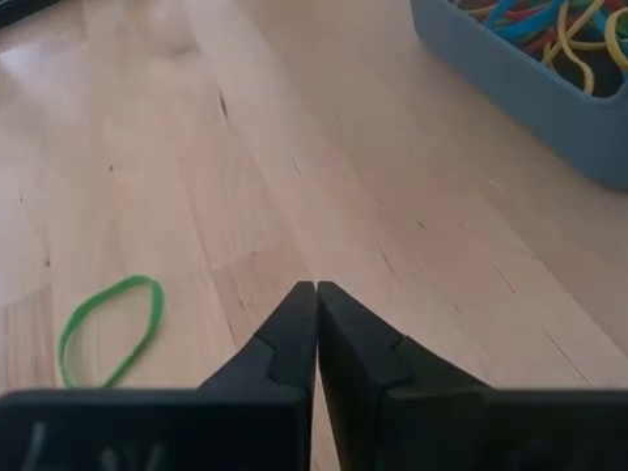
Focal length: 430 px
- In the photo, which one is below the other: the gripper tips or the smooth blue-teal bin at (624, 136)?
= the gripper tips
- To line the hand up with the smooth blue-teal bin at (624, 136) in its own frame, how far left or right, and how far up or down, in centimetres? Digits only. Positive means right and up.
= [+12.2, +3.5]
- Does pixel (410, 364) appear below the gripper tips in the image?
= yes
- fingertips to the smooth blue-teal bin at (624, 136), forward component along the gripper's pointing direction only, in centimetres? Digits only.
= 6.9
